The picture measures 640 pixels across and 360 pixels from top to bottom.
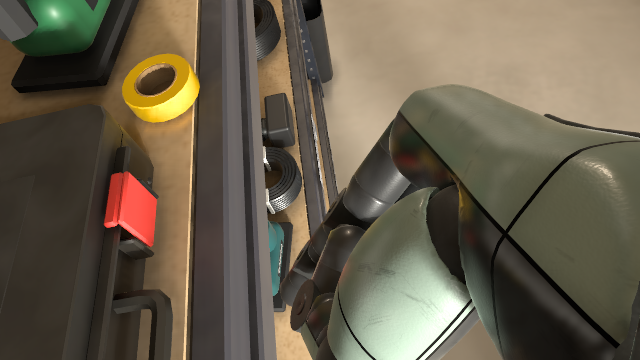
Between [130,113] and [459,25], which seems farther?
[459,25]

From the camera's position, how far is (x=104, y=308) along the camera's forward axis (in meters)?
0.24

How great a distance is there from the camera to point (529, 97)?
181.0 centimetres

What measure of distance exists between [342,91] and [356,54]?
0.23 m

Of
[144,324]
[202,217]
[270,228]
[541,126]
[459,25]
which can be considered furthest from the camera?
[459,25]

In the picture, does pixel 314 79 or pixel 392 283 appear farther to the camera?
pixel 314 79

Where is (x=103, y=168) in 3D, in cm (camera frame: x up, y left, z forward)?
(0.7, 13.2, 27.4)

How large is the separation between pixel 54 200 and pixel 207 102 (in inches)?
5.79

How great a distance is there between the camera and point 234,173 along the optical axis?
0.35m

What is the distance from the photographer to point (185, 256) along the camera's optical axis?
300 mm

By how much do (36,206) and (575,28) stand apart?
87.31 inches

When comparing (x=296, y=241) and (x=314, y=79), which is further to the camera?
(x=314, y=79)

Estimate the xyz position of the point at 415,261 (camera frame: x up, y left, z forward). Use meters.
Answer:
(-0.016, -0.019, 0.087)

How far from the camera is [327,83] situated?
204.0 cm

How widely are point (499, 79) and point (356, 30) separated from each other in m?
0.71

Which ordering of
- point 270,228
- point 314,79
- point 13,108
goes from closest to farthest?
point 13,108
point 270,228
point 314,79

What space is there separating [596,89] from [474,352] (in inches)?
45.27

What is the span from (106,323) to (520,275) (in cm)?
22.7

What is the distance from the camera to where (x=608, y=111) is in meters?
1.72

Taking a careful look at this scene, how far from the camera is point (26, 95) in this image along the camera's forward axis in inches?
16.31

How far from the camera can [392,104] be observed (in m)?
1.91

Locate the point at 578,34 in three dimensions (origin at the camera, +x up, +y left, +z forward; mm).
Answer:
(624, -1108, 1929)

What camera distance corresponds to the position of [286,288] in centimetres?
17.6
